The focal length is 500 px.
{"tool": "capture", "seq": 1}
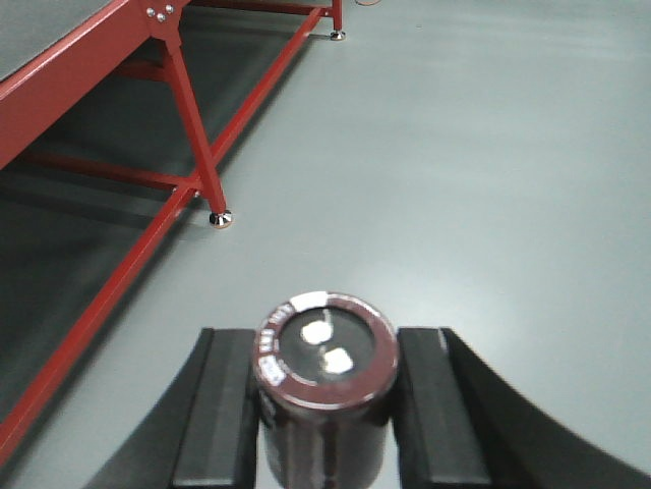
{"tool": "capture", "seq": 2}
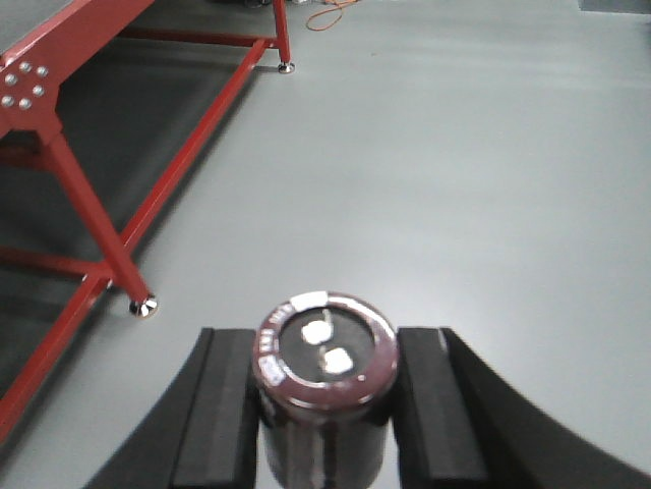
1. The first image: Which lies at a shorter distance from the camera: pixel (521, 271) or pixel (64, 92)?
pixel (64, 92)
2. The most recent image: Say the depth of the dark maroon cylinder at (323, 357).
approx. 0.12 meters
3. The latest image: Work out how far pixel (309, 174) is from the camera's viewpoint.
approx. 1.76 meters
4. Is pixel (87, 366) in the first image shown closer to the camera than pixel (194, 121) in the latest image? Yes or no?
yes
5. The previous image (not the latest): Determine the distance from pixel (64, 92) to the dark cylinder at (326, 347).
approx. 0.99 meters
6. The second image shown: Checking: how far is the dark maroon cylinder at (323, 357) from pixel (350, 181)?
approx. 1.61 meters
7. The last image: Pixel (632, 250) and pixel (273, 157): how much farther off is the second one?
approx. 0.38 meters
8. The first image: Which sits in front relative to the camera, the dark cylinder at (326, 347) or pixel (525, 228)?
the dark cylinder at (326, 347)
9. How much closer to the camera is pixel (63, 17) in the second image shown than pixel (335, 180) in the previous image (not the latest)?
0.74 meters
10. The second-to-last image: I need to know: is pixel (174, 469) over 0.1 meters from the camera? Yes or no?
no
